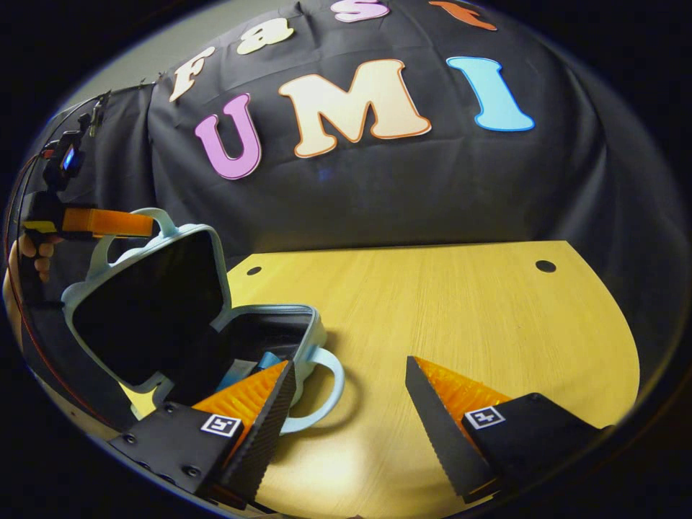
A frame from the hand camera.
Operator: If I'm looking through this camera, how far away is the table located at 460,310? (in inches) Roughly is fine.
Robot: 16 inches.
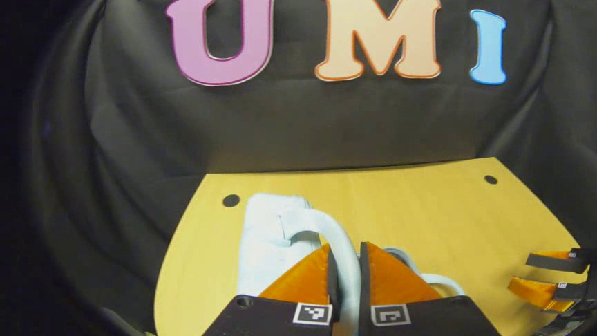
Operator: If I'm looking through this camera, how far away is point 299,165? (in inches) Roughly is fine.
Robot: 28 inches.
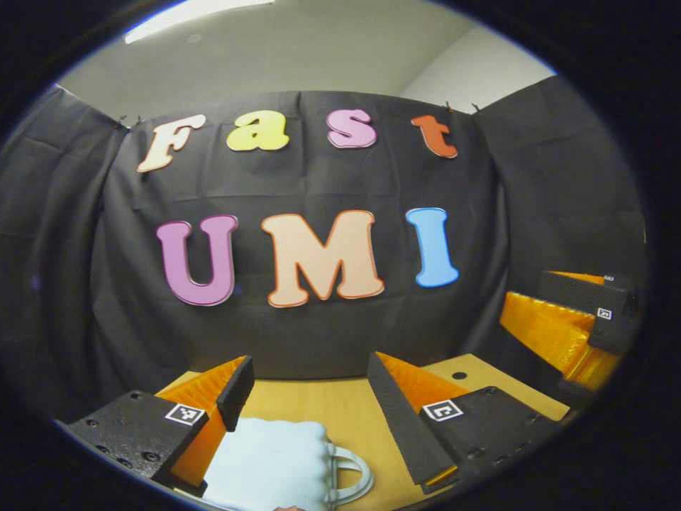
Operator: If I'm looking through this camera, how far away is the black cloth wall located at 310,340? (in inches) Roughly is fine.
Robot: 27 inches.
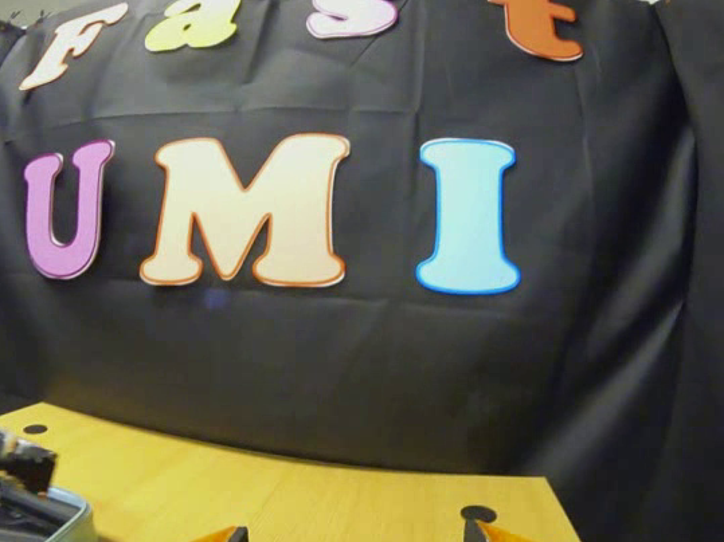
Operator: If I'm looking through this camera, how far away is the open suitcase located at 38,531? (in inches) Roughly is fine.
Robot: 12 inches.
